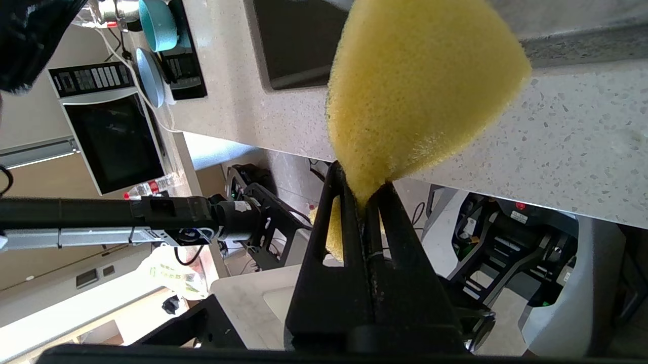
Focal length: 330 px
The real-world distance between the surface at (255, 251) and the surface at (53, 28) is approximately 21in.
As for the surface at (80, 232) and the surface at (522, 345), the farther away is the surface at (522, 345).
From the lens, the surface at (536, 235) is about 37in away.
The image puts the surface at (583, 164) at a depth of 9in.
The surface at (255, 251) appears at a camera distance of 29in.
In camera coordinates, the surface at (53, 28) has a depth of 13in.
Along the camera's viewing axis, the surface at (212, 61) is 27in out.
